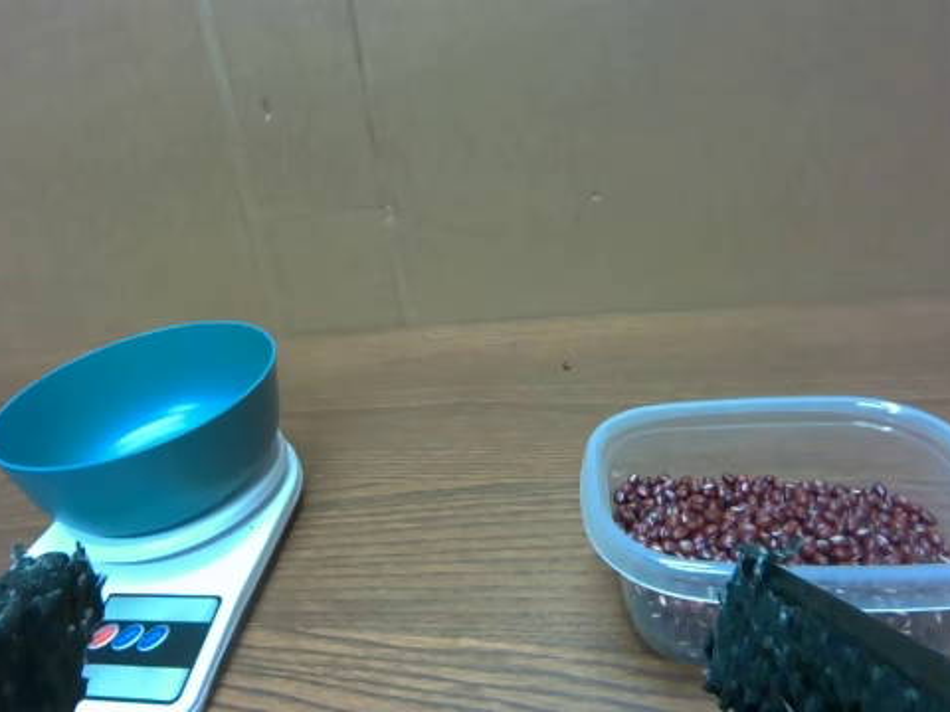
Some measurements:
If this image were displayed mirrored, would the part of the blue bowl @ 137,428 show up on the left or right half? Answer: Right
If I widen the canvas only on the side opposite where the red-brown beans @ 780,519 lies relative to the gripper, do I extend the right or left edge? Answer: Left
